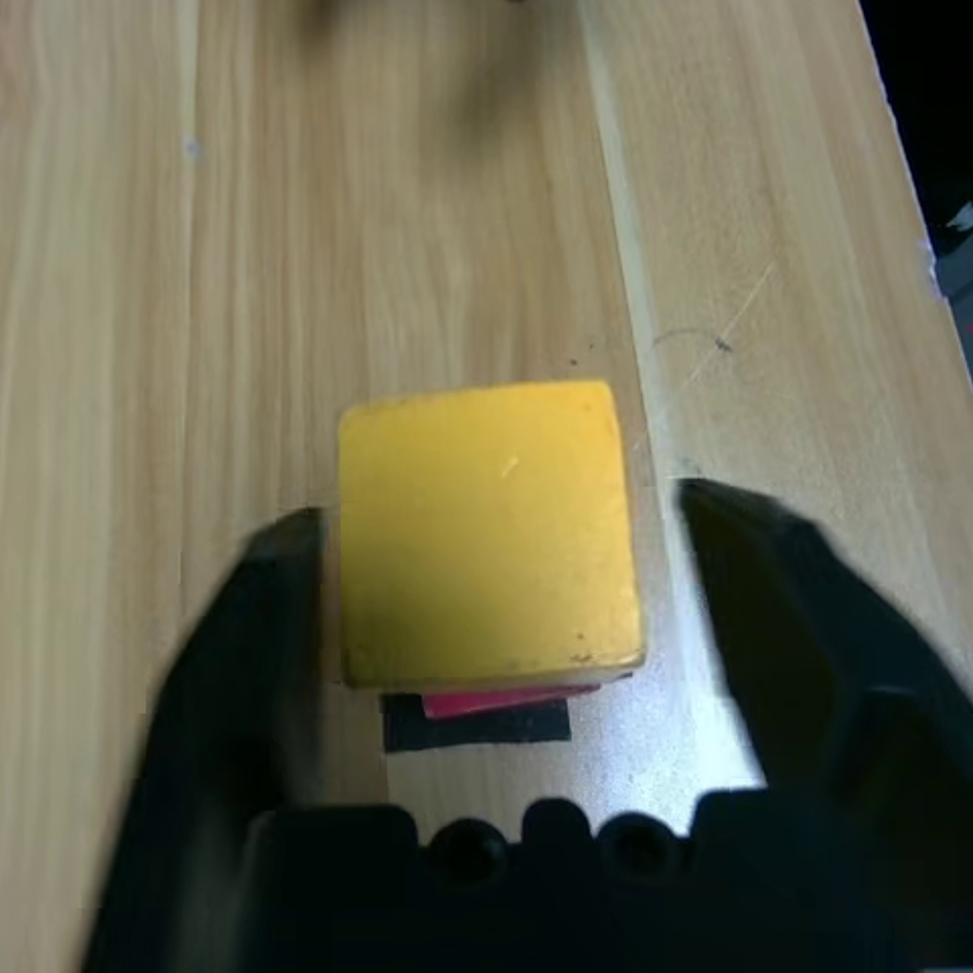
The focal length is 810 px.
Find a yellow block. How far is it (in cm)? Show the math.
Position in the image: (483, 528)
Edge pixels: (477, 389), (494, 685)
Span in the image = sqrt((494 - 477)^2 + (685 - 389)^2) = 296 px
Real span ≈ 4.6 cm
Distance = focal length * real span / span in the image = 810 * 4.6 / 296 = 12.6 cm
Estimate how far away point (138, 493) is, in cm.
24.8
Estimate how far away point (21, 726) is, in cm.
22.9
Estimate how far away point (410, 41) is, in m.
0.290
